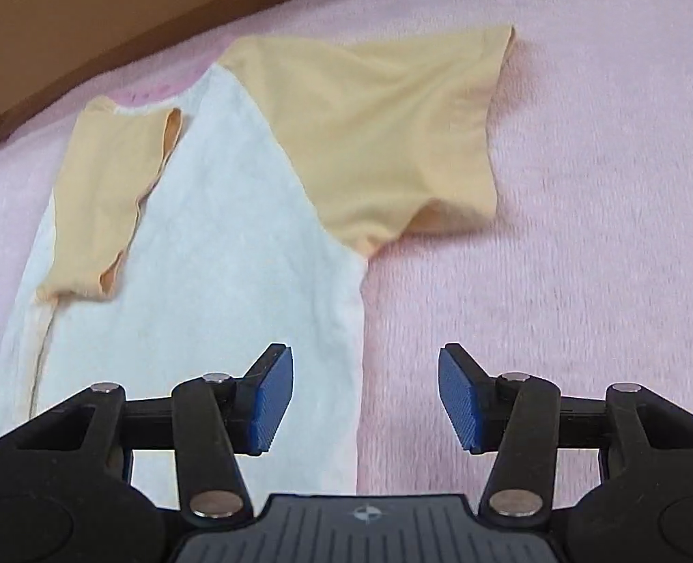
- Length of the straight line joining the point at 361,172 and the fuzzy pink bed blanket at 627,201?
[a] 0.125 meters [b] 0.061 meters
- a
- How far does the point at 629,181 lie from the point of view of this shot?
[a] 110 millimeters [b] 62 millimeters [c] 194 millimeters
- c
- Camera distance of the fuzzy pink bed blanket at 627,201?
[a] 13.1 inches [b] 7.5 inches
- b
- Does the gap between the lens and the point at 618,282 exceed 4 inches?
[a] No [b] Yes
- b
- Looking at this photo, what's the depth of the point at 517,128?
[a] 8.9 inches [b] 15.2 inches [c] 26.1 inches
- a
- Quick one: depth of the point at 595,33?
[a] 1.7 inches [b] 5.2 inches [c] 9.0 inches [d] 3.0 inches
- c
